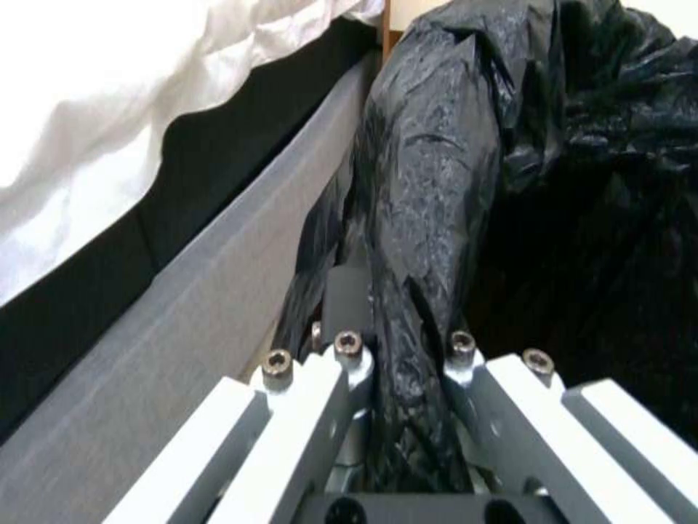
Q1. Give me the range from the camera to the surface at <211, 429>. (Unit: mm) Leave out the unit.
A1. 77

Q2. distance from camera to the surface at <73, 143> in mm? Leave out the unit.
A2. 218

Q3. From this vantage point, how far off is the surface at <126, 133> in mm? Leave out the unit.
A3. 252

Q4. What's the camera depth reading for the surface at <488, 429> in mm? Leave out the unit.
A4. 92

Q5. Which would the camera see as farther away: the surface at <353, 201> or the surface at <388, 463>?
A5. surface at <353, 201>

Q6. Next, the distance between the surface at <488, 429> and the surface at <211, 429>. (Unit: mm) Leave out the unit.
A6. 68

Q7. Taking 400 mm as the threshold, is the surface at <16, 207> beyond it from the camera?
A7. No.

